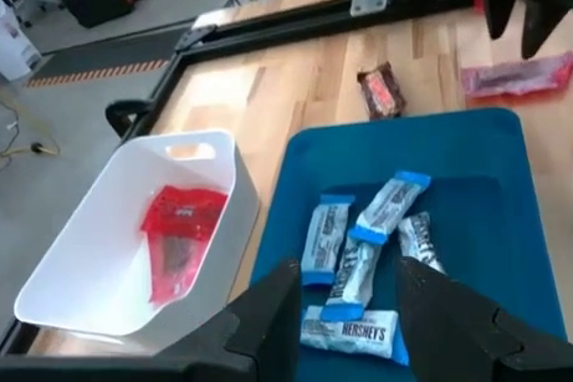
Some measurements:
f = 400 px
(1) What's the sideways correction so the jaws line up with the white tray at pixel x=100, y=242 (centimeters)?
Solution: left by 21.0 cm
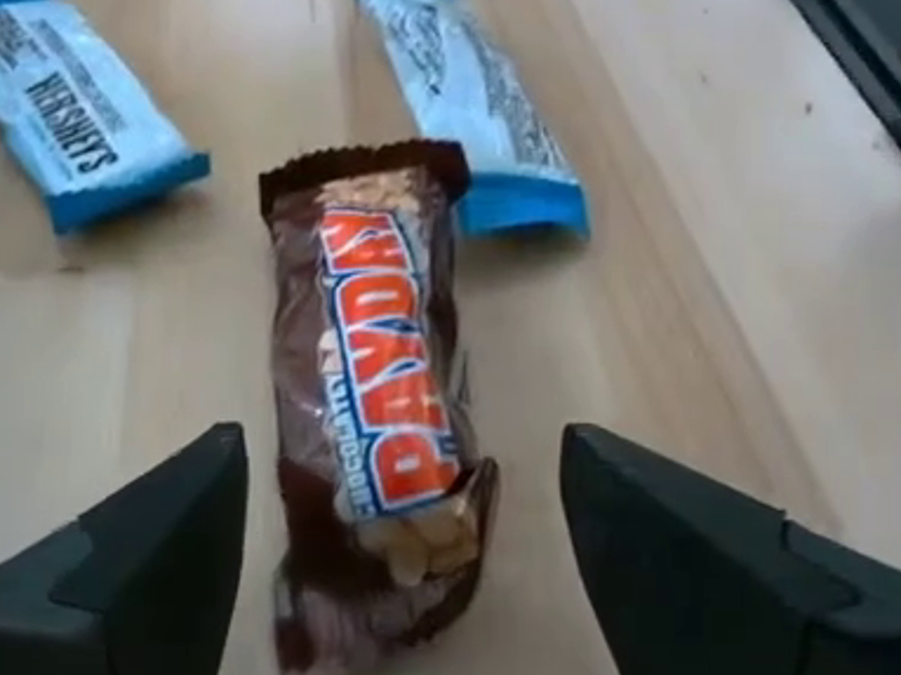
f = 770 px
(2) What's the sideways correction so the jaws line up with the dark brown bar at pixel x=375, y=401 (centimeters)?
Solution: left by 0.5 cm
